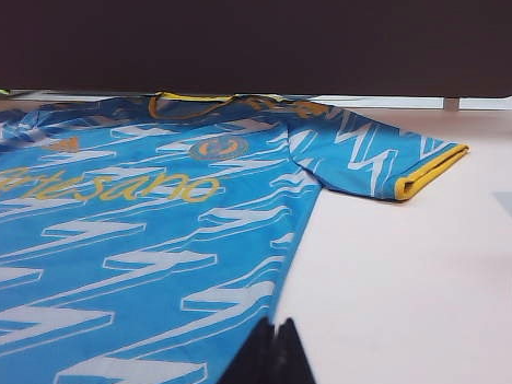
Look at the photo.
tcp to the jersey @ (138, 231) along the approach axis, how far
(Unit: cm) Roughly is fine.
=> Approx. 29 centimetres.
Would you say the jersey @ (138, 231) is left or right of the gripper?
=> Hmm, left.
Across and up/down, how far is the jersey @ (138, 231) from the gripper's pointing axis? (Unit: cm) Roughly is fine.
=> The gripper should go 17 centimetres to the left and 23 centimetres down.
